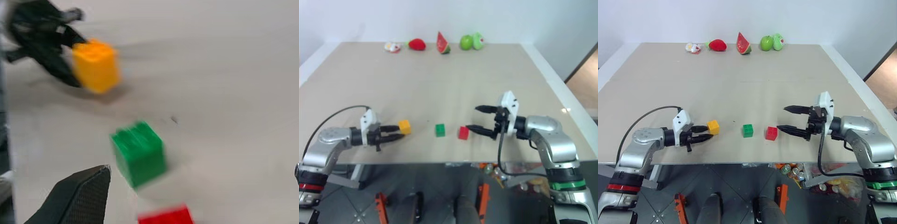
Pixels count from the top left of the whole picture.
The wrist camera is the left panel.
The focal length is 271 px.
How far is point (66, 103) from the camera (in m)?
0.293
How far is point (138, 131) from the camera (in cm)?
21.0
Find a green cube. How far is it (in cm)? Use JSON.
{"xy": [138, 150], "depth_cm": 19.8}
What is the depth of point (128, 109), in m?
0.279
